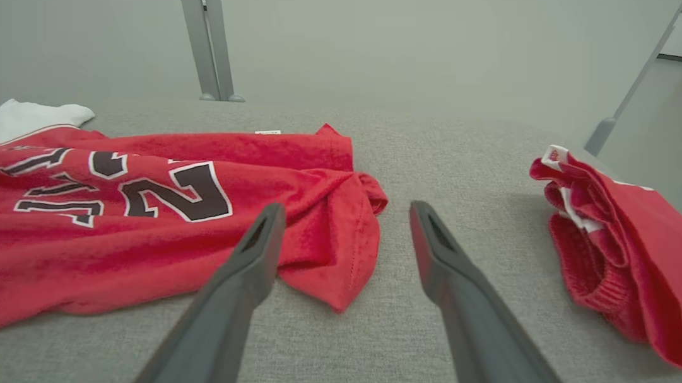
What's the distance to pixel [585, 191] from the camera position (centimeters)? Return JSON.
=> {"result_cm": 21.3}
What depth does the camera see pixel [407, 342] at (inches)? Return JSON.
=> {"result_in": 6.9}
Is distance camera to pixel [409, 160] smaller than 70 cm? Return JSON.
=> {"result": true}
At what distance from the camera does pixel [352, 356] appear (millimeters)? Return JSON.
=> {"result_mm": 167}
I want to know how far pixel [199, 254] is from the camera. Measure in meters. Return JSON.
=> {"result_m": 0.190}
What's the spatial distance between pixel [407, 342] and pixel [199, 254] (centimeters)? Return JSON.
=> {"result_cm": 13.3}
